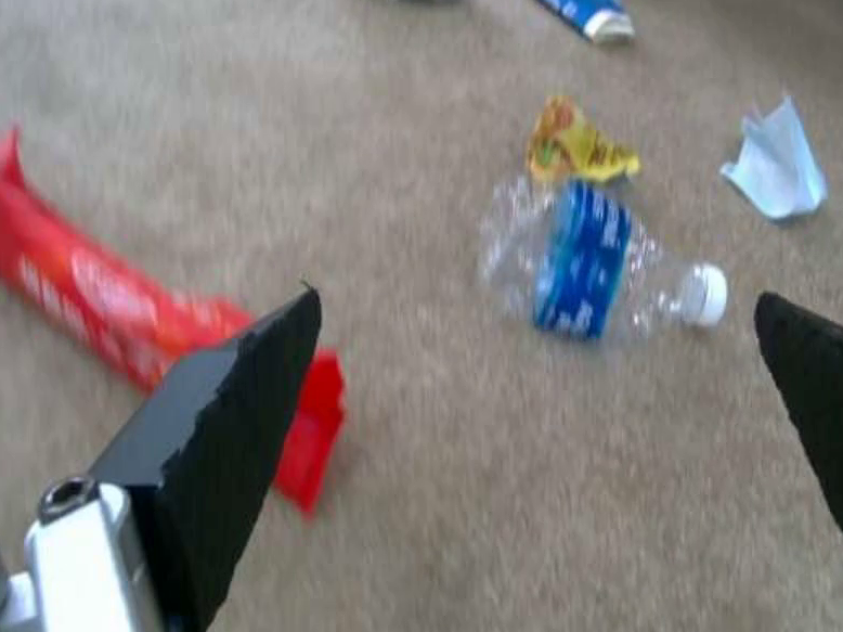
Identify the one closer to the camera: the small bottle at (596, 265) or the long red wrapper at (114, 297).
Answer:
long red wrapper
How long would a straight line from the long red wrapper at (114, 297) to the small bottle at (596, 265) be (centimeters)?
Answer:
24.8
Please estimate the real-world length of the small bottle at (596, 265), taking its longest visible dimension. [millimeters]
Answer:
162
